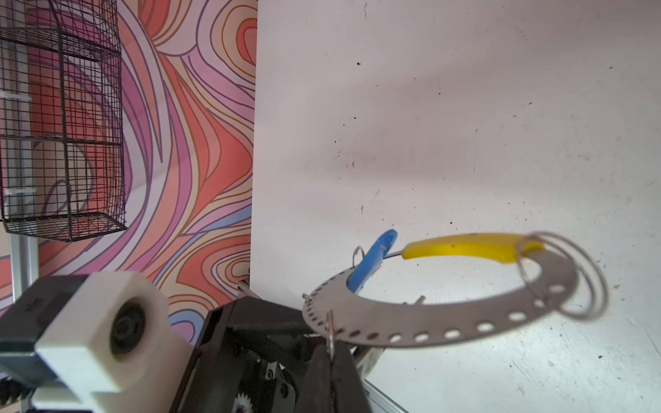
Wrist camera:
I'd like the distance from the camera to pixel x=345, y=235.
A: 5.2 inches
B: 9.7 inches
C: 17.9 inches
C
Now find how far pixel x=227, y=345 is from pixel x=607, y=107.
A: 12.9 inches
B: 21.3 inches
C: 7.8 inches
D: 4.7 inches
A
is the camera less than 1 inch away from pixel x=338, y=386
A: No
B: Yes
A
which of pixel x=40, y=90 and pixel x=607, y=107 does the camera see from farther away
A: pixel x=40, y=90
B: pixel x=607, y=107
A
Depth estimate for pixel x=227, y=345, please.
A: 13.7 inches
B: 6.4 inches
B
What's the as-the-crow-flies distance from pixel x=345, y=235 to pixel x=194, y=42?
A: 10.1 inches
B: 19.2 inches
B
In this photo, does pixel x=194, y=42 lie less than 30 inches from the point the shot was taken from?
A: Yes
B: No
A
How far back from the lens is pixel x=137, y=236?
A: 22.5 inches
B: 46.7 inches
A
